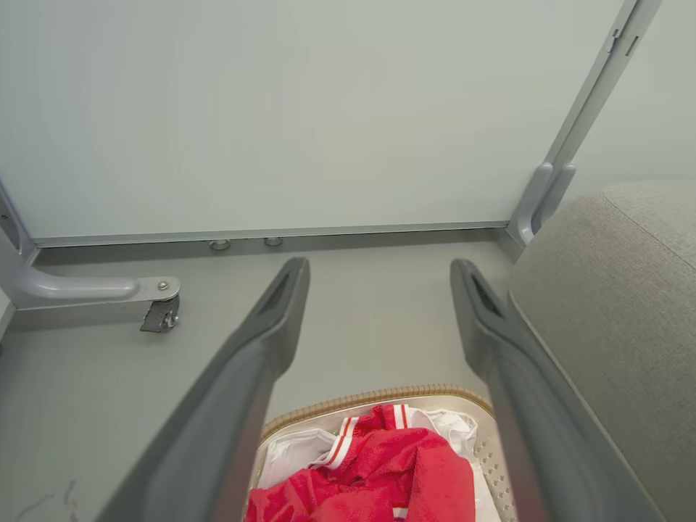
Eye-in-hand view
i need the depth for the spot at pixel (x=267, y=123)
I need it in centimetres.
Estimated at 53.8 centimetres.

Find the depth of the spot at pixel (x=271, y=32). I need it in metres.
The camera is 0.454 metres from the spot at pixel (x=271, y=32).

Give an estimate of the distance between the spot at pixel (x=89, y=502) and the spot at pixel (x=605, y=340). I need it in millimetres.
It comes to 644 millimetres.

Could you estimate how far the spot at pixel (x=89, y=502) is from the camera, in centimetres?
Roughly 41.2 centimetres from the viewpoint.

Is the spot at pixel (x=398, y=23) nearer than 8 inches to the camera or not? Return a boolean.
false

